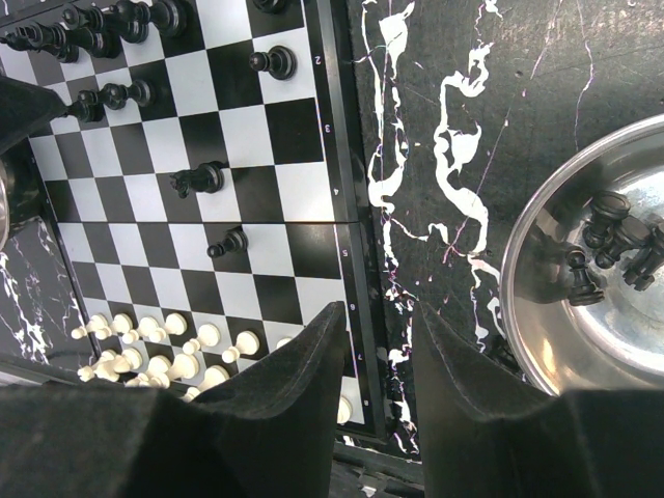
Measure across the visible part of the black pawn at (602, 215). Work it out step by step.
Physical size ~ 2.4 cm
Endpoints: (584, 239), (619, 194)
Apparent size = sqrt((619 - 584)**2 + (239 - 194)**2) = 57 px
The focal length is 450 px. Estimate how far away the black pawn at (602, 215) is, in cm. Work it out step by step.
Distance = focal length * physical size / apparent size = 450 * 2.4 / 57 = 18.9 cm
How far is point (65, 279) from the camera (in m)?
0.401
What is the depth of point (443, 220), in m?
0.230
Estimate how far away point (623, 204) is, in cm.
18.6
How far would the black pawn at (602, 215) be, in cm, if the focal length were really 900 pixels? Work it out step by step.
Distance = focal length * physical size / apparent size = 900 * 2.4 / 57 = 37.9 cm
